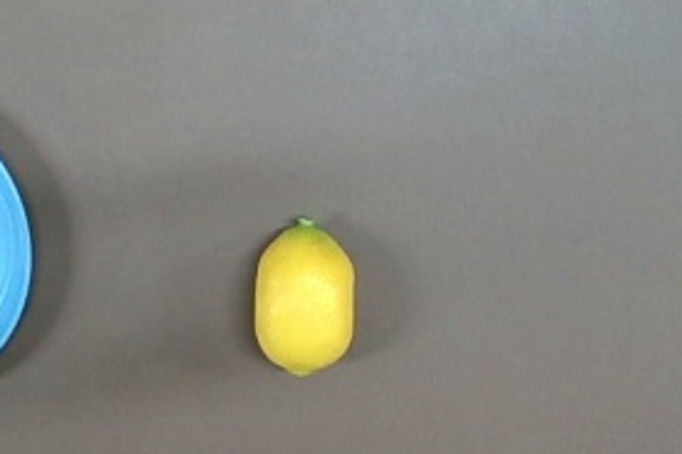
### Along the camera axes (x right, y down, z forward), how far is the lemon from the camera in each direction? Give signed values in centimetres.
[-1.7, 0.1, 54.5]

